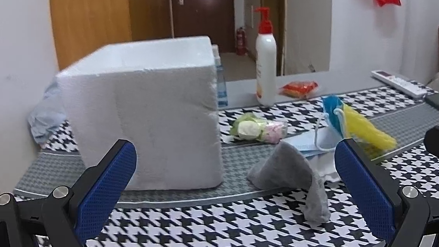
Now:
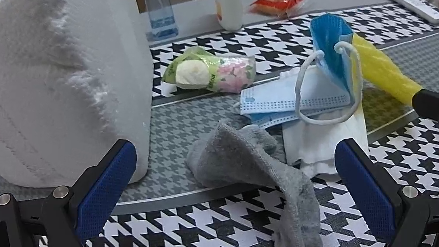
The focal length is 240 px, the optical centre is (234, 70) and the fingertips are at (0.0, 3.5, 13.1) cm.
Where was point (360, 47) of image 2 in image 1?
[350, 113]
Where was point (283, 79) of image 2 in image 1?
[305, 134]
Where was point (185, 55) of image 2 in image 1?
[244, 117]
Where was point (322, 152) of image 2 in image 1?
[328, 170]
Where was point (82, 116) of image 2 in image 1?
[206, 136]
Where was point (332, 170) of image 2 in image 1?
[334, 179]
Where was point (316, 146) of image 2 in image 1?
[324, 168]
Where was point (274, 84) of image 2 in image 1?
[300, 136]
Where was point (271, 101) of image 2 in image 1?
[298, 145]
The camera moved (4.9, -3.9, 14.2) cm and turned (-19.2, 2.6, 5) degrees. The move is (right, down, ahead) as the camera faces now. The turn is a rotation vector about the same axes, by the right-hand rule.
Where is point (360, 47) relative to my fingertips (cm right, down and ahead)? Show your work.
Match in image 1: (350, 113)
Lens distortion: too large to triangulate
Estimated depth ≈ 16.1 cm
Right of the camera ≈ 9.4 cm
Down from the camera ≈ -1.7 cm
Offset = (right, down, depth) − fingertips = (9.4, -1.7, 16.1) − (0.0, 3.5, 13.1) = (9.4, -5.2, 3.0) cm
Would closing now pinch that exact spot? no
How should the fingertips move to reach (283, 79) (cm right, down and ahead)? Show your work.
Match in image 1: (305, 134)
Lens distortion: too large to triangulate
Estimated depth ≈ 21.2 cm
Right of the camera = (x − centre x) × depth / focal length = (283 − 234) × 21.2 / 240 = 4.3 cm
Down from the camera = (y − centre y) × depth / focal length = (79 − 70) × 21.2 / 240 = 0.8 cm
Offset = (right, down, depth) − fingertips = (4.3, 0.8, 21.2) − (0.0, 3.5, 13.1) = (4.3, -2.7, 8.1) cm
Would closing now pinch that exact spot? no
